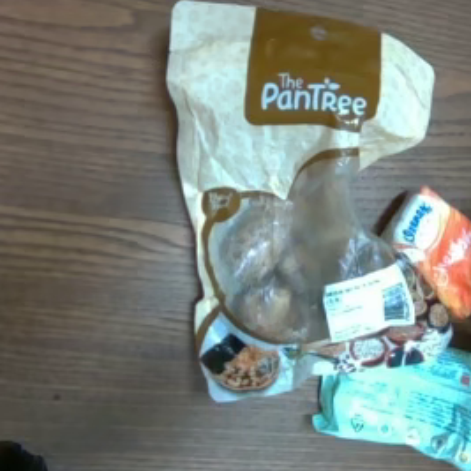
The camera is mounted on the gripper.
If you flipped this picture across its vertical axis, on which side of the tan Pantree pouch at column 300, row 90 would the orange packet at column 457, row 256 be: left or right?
left
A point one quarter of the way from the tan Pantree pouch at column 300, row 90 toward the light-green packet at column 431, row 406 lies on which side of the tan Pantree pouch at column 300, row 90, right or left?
right
